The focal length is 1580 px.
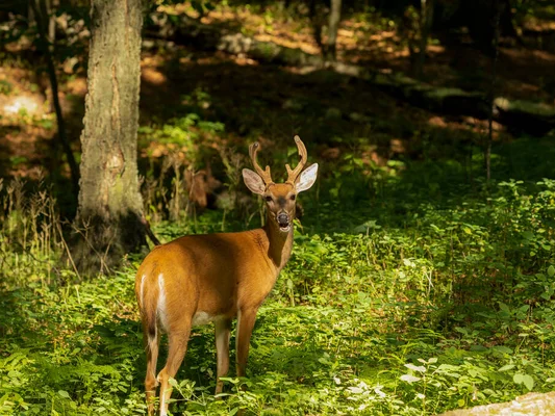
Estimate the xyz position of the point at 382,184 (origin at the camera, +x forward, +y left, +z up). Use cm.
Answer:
(2341, -156, 35)

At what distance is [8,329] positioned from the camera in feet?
43.3

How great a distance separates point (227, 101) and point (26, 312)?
22.6 m

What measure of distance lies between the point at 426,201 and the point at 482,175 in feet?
10.8

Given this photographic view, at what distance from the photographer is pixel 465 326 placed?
1298cm

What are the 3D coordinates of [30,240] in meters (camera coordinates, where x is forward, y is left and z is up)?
(18.67, 2.91, -0.39)

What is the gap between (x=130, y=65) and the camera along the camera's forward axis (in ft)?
57.3

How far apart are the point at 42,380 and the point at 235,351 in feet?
5.94

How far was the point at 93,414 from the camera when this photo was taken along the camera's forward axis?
953cm

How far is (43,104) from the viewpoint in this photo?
112ft

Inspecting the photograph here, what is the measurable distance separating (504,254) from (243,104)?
20.7 meters

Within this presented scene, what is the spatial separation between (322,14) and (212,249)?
3704 cm

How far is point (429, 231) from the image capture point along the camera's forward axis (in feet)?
55.6

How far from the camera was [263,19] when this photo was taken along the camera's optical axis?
4600cm

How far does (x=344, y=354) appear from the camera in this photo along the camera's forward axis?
38.0ft

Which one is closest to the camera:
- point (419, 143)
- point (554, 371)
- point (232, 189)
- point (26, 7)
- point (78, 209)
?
point (554, 371)

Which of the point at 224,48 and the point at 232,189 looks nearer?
the point at 232,189

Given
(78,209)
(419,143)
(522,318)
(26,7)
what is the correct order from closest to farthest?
(522,318), (78,209), (419,143), (26,7)

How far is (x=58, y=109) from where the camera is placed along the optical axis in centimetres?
2546

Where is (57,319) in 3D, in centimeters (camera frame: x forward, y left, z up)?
(1275, 177, -90)

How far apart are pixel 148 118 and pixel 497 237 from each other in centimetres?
1839

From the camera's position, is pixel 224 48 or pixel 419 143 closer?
pixel 419 143
